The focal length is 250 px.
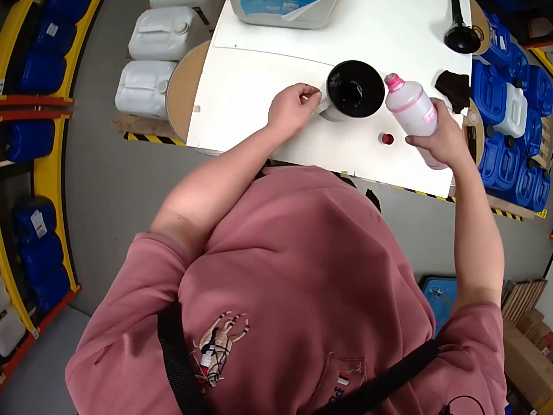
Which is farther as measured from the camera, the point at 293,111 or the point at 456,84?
the point at 456,84

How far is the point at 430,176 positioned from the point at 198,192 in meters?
0.738

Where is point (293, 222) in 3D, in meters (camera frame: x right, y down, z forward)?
(0.019, 0.017, 0.274)

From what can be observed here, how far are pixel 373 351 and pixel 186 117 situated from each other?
0.706 meters

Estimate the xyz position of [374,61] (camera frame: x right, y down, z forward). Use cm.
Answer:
(29.0, -45.7, 61.3)

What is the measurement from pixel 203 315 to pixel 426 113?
17.80 inches

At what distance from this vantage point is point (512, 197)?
93.9 centimetres

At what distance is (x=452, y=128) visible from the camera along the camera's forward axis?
331 millimetres

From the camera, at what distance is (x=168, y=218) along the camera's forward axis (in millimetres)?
289

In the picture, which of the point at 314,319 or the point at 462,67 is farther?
the point at 462,67

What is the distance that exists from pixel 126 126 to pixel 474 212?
1.624m

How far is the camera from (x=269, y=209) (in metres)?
0.293

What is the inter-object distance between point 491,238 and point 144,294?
451 millimetres

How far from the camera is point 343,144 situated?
0.677 m

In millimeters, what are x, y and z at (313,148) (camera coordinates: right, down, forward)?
(103, -168, 680)

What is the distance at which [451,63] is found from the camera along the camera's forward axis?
583 millimetres

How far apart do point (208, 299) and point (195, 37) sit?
1.028m

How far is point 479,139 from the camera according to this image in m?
0.674

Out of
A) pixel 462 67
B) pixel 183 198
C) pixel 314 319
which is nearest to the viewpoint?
pixel 314 319

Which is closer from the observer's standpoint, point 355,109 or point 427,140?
point 427,140

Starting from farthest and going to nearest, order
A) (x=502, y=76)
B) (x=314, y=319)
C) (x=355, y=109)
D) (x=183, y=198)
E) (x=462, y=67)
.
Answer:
(x=502, y=76) > (x=462, y=67) > (x=355, y=109) > (x=183, y=198) > (x=314, y=319)

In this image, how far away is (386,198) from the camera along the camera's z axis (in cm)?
153.9

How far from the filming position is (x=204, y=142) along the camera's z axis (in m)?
1.186
